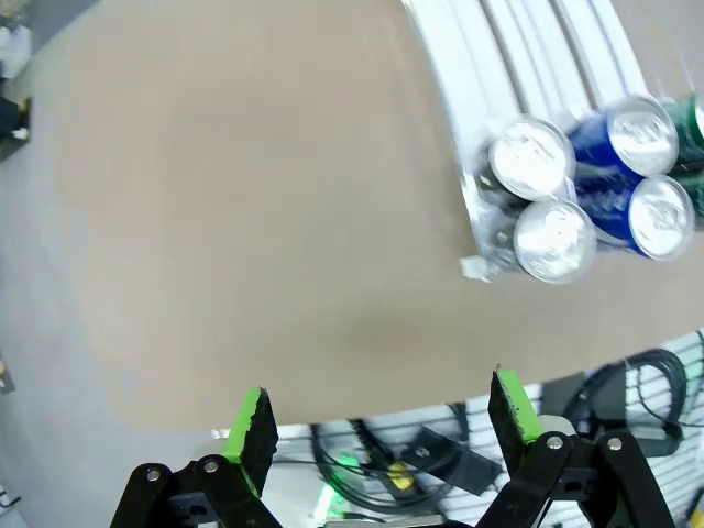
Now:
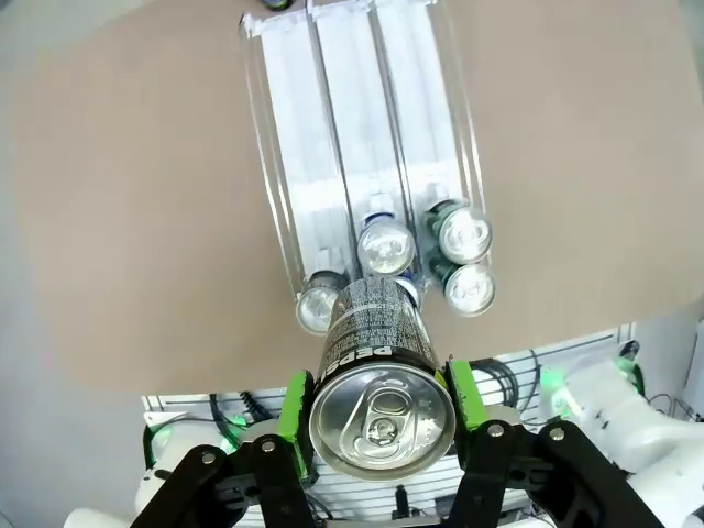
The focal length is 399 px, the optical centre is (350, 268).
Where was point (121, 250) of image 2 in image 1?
[193, 218]
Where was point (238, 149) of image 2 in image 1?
[364, 63]
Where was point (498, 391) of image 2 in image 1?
[666, 390]
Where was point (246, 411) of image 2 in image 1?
[359, 449]
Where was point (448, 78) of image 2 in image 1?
out of view
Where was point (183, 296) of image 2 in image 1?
[285, 276]
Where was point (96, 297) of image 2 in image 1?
[155, 290]
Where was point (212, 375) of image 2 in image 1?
[328, 394]
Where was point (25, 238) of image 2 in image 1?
[64, 221]
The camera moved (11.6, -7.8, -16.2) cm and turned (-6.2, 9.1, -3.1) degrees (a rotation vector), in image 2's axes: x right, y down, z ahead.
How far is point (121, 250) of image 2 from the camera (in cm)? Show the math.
Same point in image 1: (193, 218)
Lens distortion: too large to triangulate
Estimated depth ≈ 52.2 cm
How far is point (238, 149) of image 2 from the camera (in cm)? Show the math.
Same point in image 1: (364, 63)
Lens distortion: too large to triangulate
Estimated depth ≈ 48.2 cm
